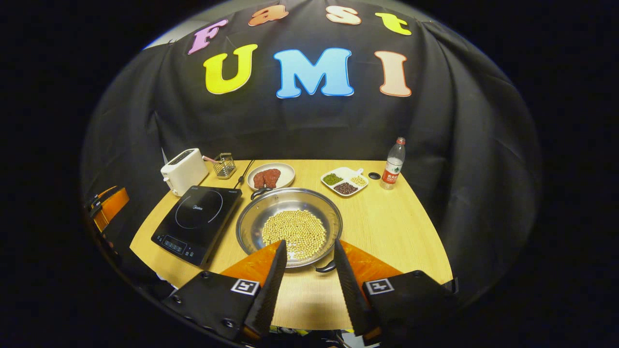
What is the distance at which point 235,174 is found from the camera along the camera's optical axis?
69.2 cm

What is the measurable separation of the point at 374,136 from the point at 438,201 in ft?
1.902

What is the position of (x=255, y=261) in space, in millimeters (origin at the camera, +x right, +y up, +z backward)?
(-43, -75, -100)

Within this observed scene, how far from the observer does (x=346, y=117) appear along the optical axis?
2.157 feet

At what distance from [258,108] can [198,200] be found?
537 mm

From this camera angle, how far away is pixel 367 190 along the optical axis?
554mm

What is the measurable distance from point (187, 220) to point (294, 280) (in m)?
0.385

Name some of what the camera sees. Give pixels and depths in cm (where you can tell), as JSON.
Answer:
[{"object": "wooden table", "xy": [386, 232], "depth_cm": 38.2}, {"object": "black cord", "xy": [241, 180]}, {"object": "black induction cooktop", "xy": [198, 223], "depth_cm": 36.4}, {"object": "wire holder", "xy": [225, 165]}, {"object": "sectioned dish", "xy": [345, 181], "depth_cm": 59.3}, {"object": "water bottle", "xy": [394, 163]}]

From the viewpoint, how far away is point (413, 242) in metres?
0.329

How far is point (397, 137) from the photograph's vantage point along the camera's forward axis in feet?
2.230

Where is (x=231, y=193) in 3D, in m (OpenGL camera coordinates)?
(-0.277, -0.061, -0.495)

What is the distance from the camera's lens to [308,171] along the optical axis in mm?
698

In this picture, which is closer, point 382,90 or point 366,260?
point 366,260

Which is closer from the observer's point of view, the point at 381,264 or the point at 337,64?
the point at 381,264

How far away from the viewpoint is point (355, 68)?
504 mm

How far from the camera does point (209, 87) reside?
551mm

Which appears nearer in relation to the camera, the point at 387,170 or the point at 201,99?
the point at 387,170

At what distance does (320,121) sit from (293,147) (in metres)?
0.201
